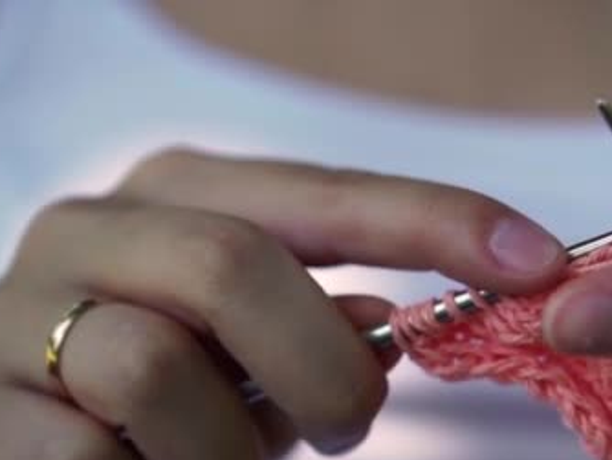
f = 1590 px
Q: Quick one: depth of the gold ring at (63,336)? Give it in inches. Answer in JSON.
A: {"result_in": 11.7}
